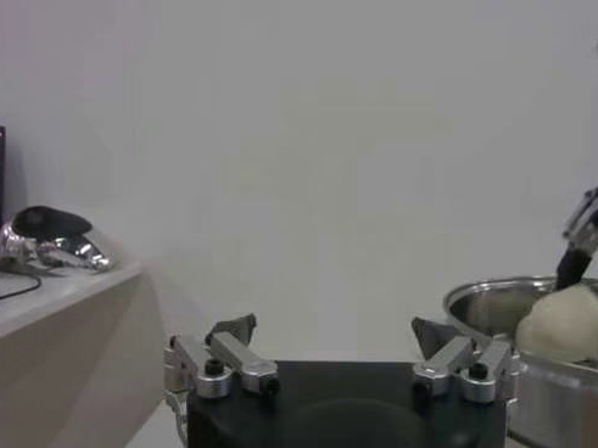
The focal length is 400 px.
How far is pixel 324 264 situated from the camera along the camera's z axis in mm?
731

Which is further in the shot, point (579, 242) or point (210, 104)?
point (210, 104)

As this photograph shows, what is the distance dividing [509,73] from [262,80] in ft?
1.388

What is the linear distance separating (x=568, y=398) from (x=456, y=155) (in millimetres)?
494

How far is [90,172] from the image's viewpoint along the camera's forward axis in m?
0.776

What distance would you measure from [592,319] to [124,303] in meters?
0.754

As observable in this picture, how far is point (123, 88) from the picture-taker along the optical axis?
29.55 inches

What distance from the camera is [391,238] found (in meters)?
0.710

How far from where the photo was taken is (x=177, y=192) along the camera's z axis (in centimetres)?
75.6

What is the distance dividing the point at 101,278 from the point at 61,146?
0.965 ft

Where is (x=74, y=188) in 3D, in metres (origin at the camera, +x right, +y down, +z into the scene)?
(-0.427, -0.068, 0.785)

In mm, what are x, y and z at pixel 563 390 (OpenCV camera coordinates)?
(178, 112, 258)

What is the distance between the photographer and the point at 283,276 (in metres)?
0.744

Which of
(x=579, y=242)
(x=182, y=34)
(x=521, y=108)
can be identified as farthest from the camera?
(x=182, y=34)

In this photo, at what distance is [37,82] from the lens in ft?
2.543

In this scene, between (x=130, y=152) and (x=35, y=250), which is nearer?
(x=35, y=250)

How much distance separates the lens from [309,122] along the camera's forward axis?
708 millimetres

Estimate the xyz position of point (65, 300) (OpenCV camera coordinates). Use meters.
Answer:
(-0.318, 0.104, 0.559)

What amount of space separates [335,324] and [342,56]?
0.477m

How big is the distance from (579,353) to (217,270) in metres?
0.584

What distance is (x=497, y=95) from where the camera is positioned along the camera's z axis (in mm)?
660

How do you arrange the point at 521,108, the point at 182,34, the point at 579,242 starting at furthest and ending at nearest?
the point at 182,34
the point at 521,108
the point at 579,242

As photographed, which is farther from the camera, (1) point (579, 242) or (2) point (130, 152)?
(2) point (130, 152)
